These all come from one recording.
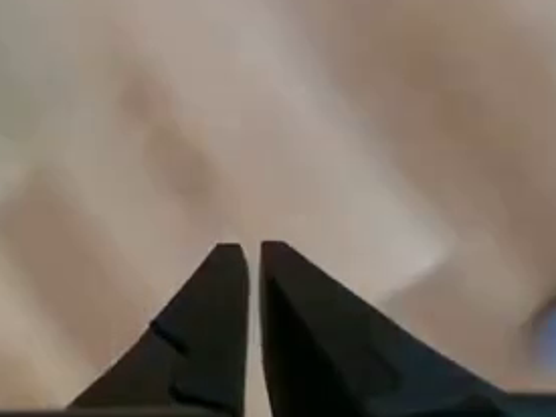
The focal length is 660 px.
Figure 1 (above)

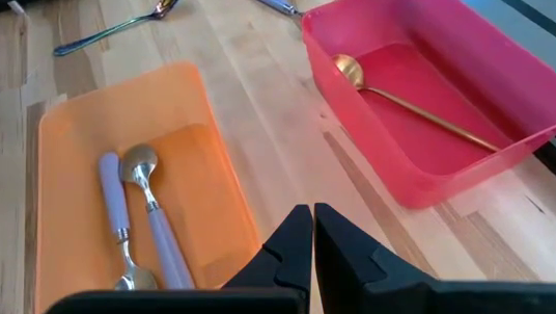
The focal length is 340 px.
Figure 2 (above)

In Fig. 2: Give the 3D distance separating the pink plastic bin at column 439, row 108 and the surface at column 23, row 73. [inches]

roughly 18.1 inches

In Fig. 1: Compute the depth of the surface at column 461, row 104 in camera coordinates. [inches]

roughly 7.7 inches

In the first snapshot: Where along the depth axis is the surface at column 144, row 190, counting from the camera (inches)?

roughly 8.6 inches

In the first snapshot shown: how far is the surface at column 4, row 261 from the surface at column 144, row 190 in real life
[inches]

roughly 2.5 inches

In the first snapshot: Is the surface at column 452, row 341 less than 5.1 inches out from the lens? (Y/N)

N

